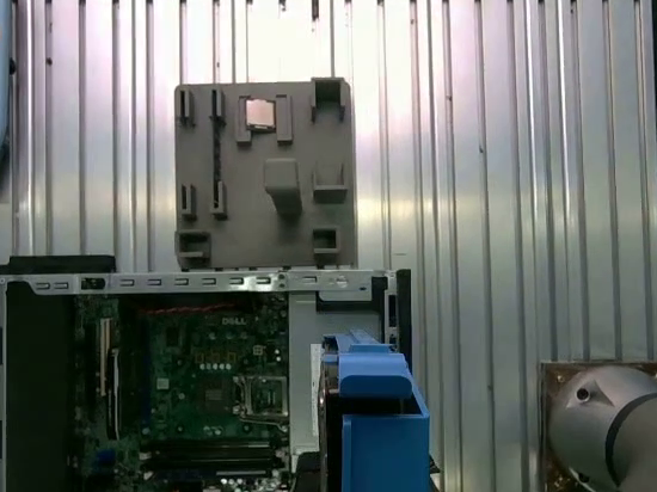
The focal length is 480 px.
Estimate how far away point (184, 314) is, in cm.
53.7
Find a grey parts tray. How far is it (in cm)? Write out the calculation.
Pixel: (264, 149)
Endpoints: (176, 175), (353, 171)
Apparent size = sqrt((353 - 176)^2 + (175 - 171)^2) = 177 px
Physical size ≈ 20.8 cm
Distance = focal length * physical size / apparent size = 480 * 20.8 / 177 = 56.4 cm
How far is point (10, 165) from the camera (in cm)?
55.6
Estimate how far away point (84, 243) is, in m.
0.556
